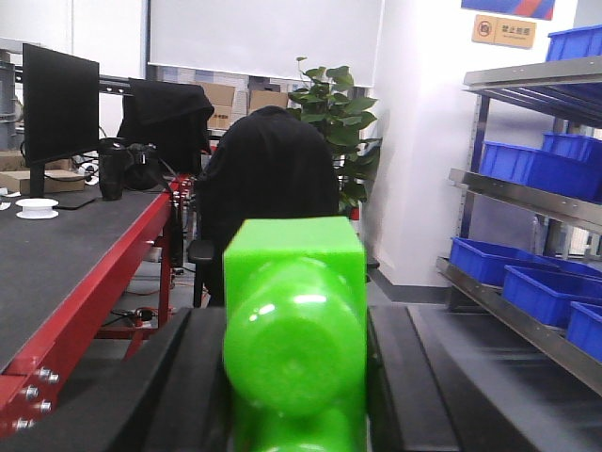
Input: The point at [146, 230] and the bright green block at [296, 330]: distance?
[A] 4 ft
[B] 3 ft
Output: A
Input: whats closer to the camera the monitor at [58, 104] or the bright green block at [296, 330]
[A] the bright green block
[B] the monitor
Output: A
Input: Check: the point at [280, 124] nearer than 10 ft to camera?
[A] Yes
[B] No
Output: A
Input: What's the distance to the point at [414, 121] from the camera position?
[A] 5 ft
[B] 9 ft
Output: B
Input: What's the depth to the point at [365, 32]?
[A] 73 ft
[B] 11 ft
[C] 39 ft
[D] 21 ft
Output: B
